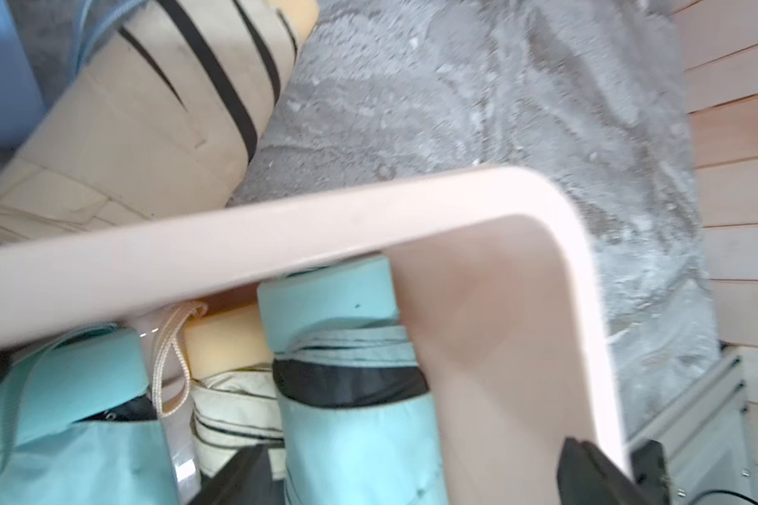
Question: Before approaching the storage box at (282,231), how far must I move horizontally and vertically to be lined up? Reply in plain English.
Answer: About 0.9 inches to the left and 2.1 inches up.

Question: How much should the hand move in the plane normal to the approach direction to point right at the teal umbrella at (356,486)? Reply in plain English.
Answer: Move the gripper 0.7 inches to the left and 1.7 inches down.

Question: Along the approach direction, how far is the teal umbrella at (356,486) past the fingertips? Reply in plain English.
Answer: Looks like 0.8 inches.

